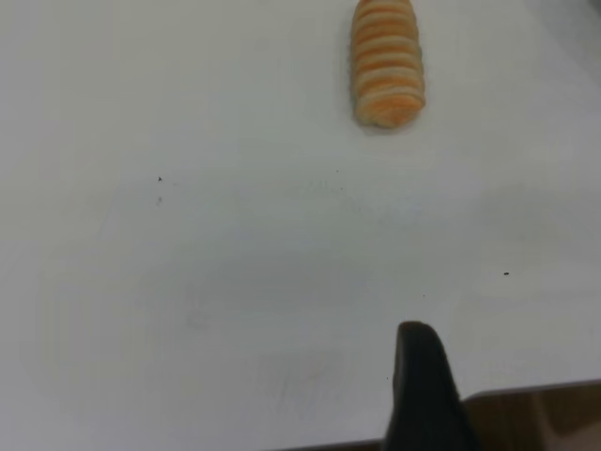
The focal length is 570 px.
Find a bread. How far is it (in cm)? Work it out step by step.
Pixel: (386, 62)
Edge pixels: (350, 64), (423, 64)
Span in the image = 423 − 350 = 73 px
Actual span ≈ 6.5 cm
Distance = focal length × actual span / span in the image = 570 × 6.5 / 73 = 50.8 cm
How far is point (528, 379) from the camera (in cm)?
42.4
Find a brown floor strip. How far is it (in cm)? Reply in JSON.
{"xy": [535, 418], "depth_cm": 41.2}
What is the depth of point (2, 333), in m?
0.437
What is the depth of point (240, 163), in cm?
50.6
